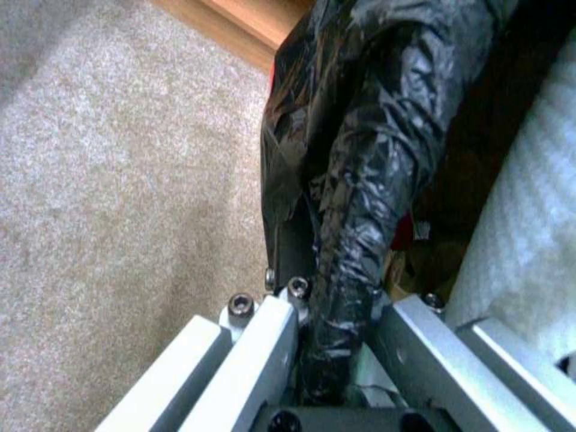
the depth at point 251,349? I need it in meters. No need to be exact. 0.08
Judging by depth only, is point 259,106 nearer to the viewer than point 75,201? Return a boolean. false
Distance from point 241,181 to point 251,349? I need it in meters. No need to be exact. 0.46
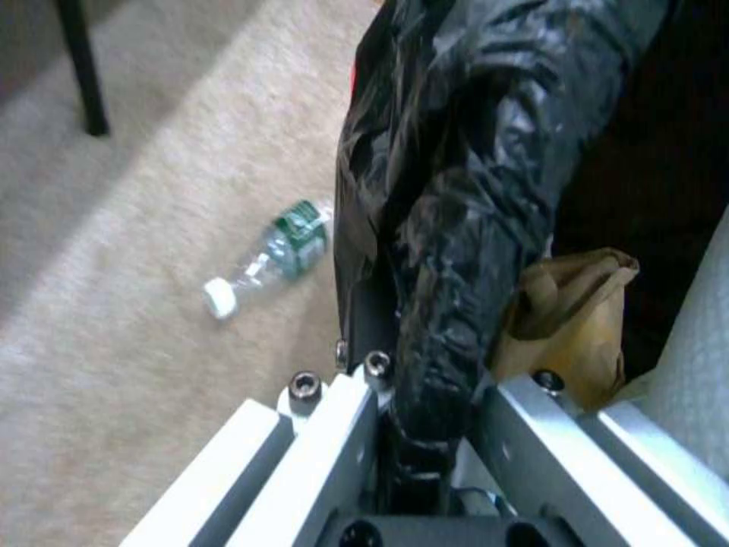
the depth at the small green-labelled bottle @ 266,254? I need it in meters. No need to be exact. 0.43
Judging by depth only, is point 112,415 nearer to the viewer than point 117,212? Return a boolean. true
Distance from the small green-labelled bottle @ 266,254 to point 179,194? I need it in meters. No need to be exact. 0.15
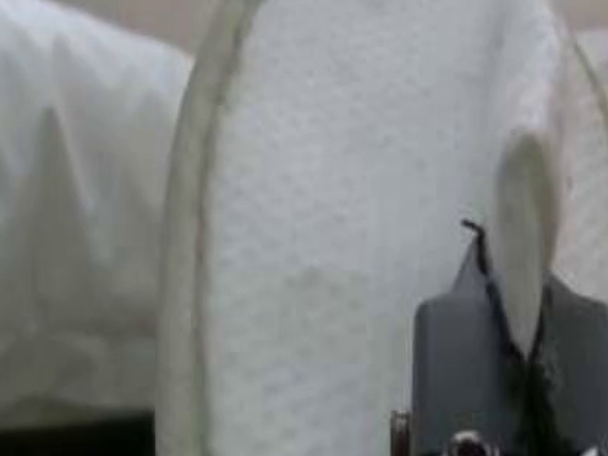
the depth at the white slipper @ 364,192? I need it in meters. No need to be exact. 0.16
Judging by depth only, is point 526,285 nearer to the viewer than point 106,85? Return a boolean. true
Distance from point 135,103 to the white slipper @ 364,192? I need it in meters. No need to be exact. 0.43
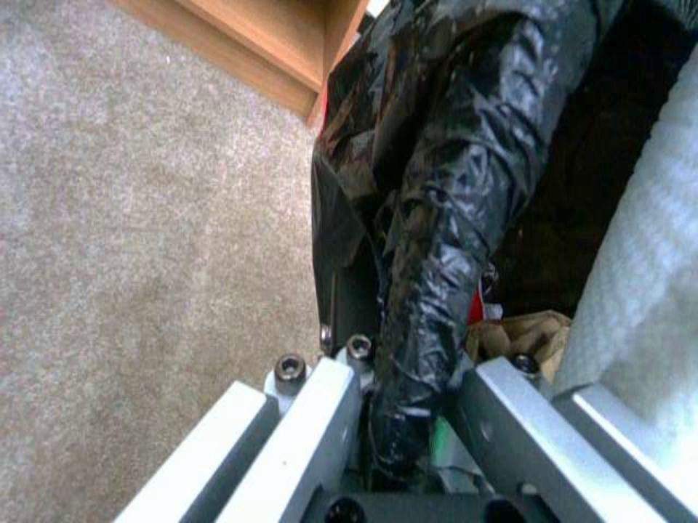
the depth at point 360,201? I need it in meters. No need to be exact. 0.11
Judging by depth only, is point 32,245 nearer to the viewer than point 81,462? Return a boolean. false
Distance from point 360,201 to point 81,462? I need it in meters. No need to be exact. 0.33
